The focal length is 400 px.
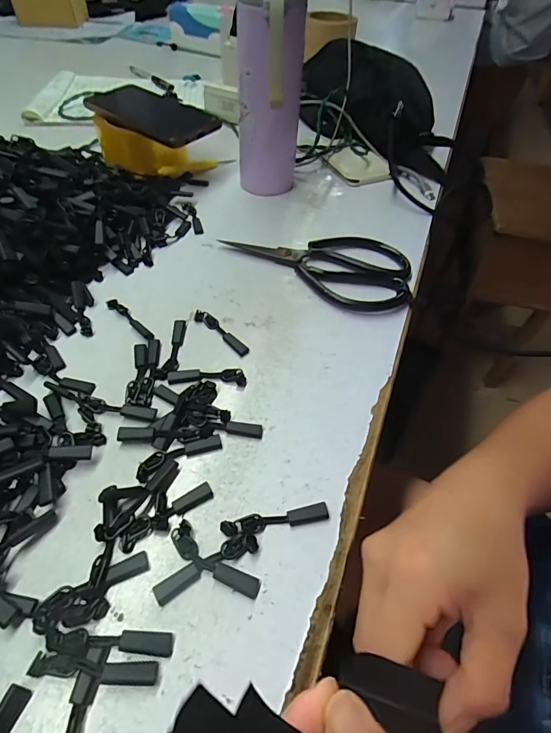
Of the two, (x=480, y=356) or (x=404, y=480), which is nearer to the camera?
(x=404, y=480)

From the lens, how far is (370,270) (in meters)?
0.37

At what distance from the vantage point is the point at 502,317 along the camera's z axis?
1.14 metres

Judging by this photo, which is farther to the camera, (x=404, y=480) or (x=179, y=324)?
(x=404, y=480)

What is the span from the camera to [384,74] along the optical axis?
0.51 meters

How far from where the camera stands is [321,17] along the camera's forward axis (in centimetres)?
66.4

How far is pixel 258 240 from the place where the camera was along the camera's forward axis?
39.0cm

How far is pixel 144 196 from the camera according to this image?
0.42 metres

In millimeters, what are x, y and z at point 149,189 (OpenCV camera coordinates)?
(-139, -196, 427)

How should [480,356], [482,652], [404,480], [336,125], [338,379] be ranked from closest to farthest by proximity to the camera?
[482,652], [338,379], [404,480], [336,125], [480,356]

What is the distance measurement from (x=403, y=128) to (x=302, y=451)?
0.42 metres

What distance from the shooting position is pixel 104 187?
0.39 metres

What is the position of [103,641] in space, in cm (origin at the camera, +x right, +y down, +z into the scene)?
(-8.2, 12.9, 19.9)

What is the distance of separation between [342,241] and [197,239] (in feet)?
0.48

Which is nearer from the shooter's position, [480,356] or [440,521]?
[440,521]

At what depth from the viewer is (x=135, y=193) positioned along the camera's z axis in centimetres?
41.7

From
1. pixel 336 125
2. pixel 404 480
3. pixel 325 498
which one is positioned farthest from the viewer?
pixel 336 125

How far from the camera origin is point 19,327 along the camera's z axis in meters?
0.30

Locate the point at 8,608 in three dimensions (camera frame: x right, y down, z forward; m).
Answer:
(-0.130, 0.117, 0.203)

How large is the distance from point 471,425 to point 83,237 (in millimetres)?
1315

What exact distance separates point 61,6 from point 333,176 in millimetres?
835

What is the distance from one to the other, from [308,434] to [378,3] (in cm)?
147.1

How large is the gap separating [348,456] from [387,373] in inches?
3.11
